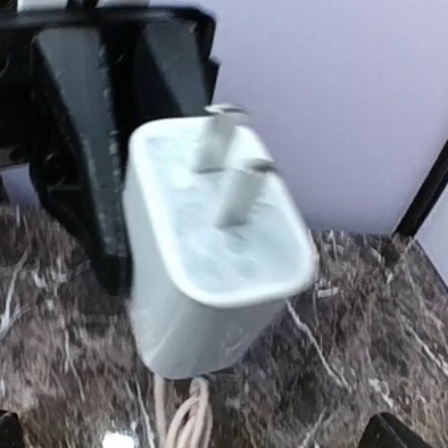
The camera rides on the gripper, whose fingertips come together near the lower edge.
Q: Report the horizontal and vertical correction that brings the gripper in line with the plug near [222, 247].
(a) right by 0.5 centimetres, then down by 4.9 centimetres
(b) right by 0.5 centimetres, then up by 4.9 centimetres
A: (b) right by 0.5 centimetres, then up by 4.9 centimetres
